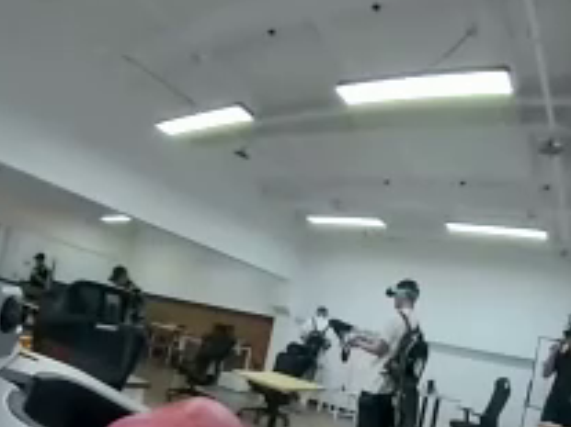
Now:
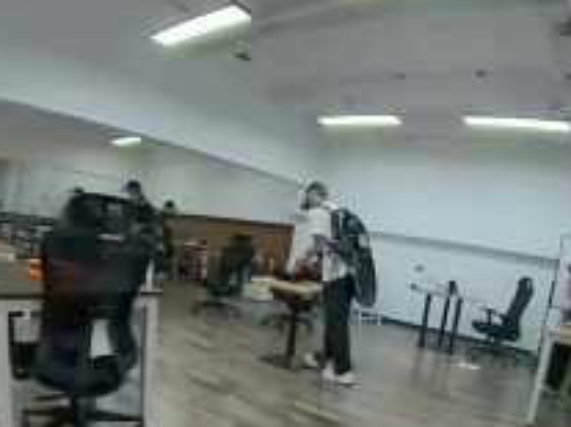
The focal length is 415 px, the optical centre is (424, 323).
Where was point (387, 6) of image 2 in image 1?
[381, 119]
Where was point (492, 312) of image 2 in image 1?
[469, 412]
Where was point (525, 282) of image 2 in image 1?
[502, 382]
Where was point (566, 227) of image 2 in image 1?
[542, 329]
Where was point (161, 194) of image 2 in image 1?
[144, 276]
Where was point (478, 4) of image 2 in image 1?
[466, 122]
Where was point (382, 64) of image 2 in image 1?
[370, 170]
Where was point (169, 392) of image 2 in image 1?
out of view
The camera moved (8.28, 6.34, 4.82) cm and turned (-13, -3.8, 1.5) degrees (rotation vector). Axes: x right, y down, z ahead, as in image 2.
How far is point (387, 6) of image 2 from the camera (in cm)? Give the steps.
Same point in image 1: (381, 119)
Lens distortion: too large to triangulate
Depth: about 320.6 cm
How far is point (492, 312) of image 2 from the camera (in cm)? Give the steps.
Same point in image 1: (469, 412)
Lens distortion: small
Without the rotation = (469, 412) rotated by (13, 3.8, -1.5) degrees = (497, 315)
Parallax in x = 497 - 492 = 5 px, too small to triangulate
Depth: about 513.3 cm
